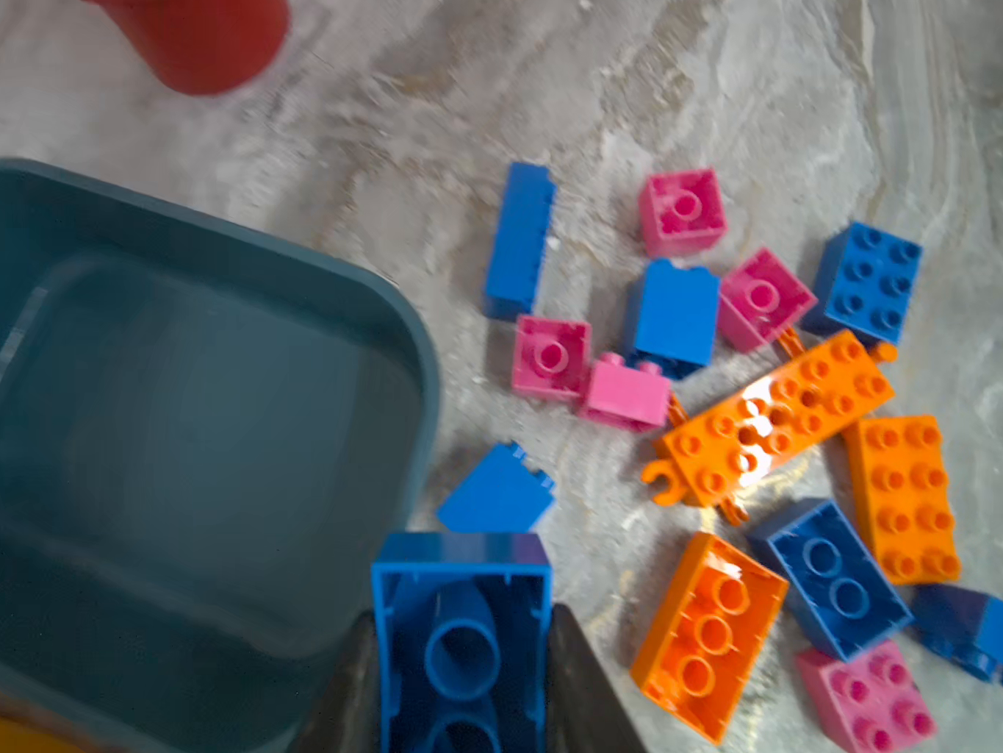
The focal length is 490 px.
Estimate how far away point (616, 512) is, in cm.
22.6
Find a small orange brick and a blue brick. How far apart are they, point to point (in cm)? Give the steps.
Small orange brick: at (718, 613), depth ≈ 20.0 cm
Blue brick: at (845, 604), depth ≈ 19.7 cm
Difference in the image plane ≈ 5.0 cm
Depth difference = 20.0 − 19.7 = 0.3 cm
Straight-line distance = √(difference in the image plane² + depth difference²) = √(5.0² + 0.3²) = 5.0 cm
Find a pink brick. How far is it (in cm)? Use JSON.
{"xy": [874, 715], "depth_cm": 18.7}
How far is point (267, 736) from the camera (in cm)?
16.2
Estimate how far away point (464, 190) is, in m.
0.265
